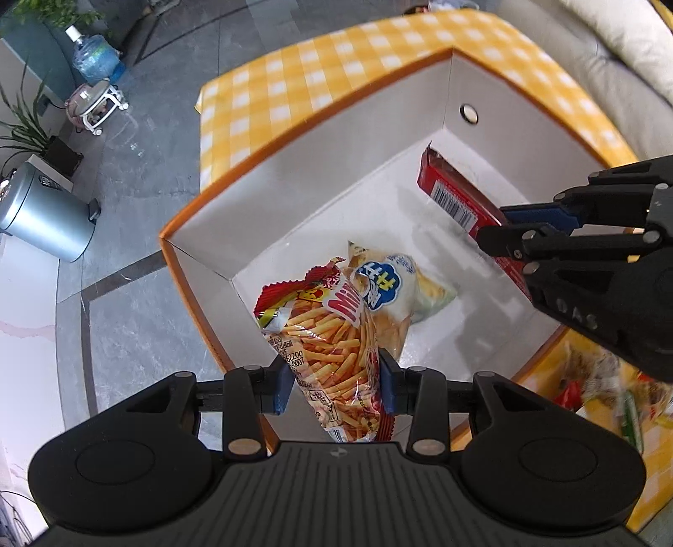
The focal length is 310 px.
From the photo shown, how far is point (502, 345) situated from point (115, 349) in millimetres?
958

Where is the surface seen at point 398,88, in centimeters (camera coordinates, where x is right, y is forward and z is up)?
(4.9, 21.8, 15.8)

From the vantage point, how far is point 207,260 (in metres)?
0.250

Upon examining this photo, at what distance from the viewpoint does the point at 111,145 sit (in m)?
1.058

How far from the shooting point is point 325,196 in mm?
287

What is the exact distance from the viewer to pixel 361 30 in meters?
0.390

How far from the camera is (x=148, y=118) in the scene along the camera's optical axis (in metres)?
1.054

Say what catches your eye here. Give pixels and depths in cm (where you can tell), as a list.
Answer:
- red package (446, 189): 17.2 cm
- pale sofa (610, 51)

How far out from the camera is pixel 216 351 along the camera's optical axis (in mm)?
163

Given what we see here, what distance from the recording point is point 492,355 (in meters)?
0.237

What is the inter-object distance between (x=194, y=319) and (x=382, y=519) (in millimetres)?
157

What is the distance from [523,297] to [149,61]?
2.142m

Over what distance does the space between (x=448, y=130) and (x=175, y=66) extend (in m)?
1.605

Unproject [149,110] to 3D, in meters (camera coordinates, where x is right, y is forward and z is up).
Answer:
(-0.849, 1.074, 0.775)

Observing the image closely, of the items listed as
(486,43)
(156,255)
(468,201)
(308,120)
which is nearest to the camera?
(468,201)

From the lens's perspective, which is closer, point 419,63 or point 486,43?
point 419,63

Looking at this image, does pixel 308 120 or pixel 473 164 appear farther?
pixel 473 164

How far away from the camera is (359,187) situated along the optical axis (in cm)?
29.9
